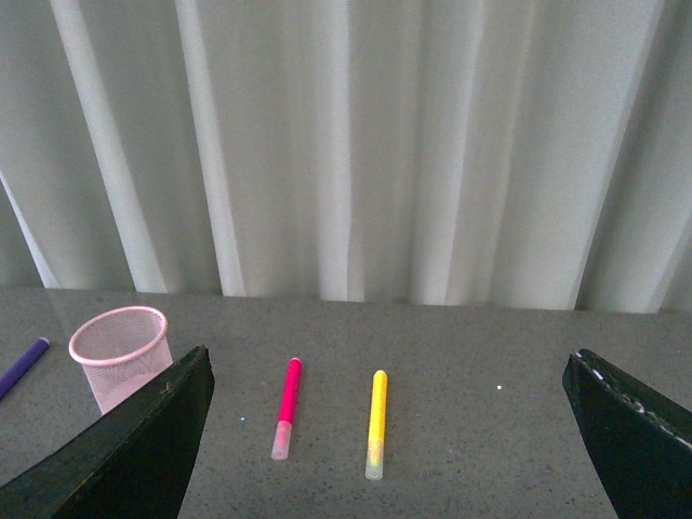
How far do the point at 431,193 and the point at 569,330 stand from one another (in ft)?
0.87

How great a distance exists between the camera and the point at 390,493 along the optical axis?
37.7 centimetres

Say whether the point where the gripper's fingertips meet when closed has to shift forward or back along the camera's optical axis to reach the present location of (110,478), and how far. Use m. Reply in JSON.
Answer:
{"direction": "back", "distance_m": 0.035}

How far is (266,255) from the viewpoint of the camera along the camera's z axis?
0.65 metres

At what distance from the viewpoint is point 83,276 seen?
697 mm

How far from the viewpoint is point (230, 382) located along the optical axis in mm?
498

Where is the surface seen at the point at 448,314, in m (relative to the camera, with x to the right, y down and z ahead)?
(0.145, 0.071, 0.617)

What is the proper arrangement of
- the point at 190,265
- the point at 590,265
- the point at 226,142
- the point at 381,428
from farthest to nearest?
1. the point at 190,265
2. the point at 590,265
3. the point at 226,142
4. the point at 381,428

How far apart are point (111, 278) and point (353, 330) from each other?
429 mm

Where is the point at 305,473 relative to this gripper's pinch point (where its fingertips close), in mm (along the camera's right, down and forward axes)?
(-46, 170, 295)

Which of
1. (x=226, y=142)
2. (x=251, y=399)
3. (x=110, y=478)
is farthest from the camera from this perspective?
(x=226, y=142)

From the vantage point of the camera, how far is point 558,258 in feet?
1.93

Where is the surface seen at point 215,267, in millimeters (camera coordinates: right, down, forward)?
(-212, 5, 699)

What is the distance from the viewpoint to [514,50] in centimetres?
48.9

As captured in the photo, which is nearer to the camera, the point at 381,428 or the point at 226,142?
the point at 381,428

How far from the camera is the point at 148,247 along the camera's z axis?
62.7 centimetres

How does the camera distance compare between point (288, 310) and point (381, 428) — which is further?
point (288, 310)

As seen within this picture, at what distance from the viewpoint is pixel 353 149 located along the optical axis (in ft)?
1.75

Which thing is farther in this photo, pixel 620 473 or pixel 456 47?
pixel 456 47

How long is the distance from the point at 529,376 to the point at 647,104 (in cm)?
35.2

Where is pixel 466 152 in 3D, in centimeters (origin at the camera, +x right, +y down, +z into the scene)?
(14.6, -13.7, 52.5)

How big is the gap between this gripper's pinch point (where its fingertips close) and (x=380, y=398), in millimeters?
378

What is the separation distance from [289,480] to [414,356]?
21.7 centimetres

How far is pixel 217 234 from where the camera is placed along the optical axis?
61.5 cm

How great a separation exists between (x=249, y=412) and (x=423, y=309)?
0.29m

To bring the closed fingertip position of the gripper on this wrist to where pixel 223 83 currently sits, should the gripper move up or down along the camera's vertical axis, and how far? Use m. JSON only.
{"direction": "up", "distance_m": 0.237}

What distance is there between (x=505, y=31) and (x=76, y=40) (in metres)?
0.48
